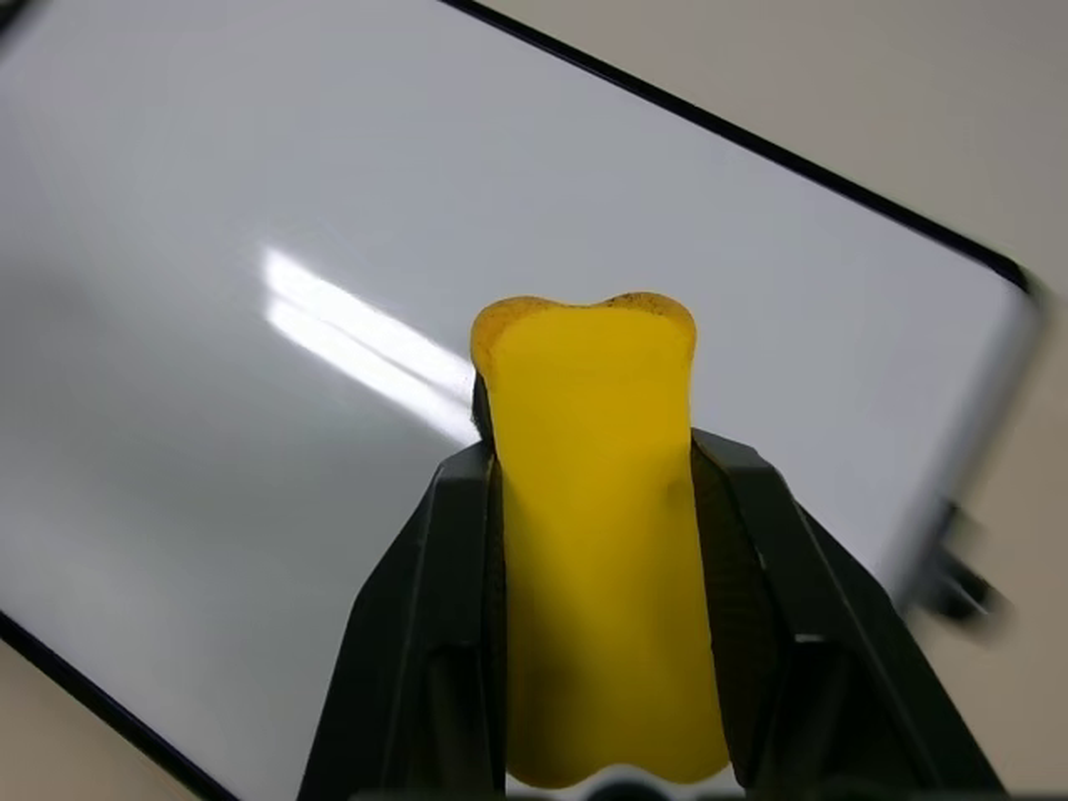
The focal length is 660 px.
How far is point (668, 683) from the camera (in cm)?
8.6
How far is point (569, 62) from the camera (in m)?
0.193
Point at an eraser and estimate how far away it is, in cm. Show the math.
Position in the image: (593, 536)
Endpoints: (581, 306), (616, 763)
Apparent size = sqrt((616 - 581)^2 + (763 - 306)^2) = 458 px
Actual size: about 6.2 cm
Depth = focal length * actual size / apparent size = 660 * 6.2 / 458 = 8.9 cm
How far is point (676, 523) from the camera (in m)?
0.091
